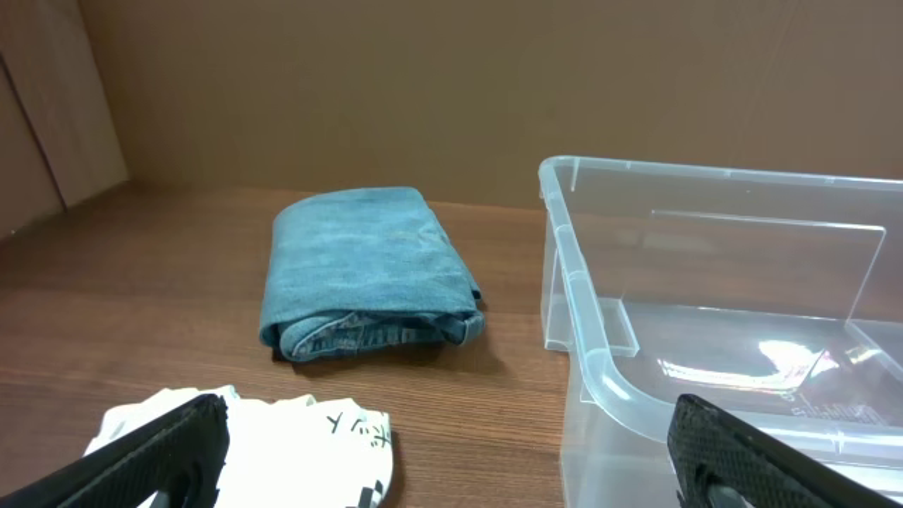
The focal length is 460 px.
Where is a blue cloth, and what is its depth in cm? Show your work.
Pixel: (371, 287)
Endpoints: (267, 282), (460, 260)
Apparent size = √((460 − 267)² + (282 − 260)²) = 194 px
Physical size ≈ 16.3 cm
Distance = focal length × physical size / apparent size = 460 × 16.3 / 194 = 38.6 cm
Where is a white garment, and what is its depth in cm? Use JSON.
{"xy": [308, 457], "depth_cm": 24.3}
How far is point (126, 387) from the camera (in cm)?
31.6
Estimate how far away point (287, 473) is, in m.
0.236
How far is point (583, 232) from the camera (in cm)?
39.7
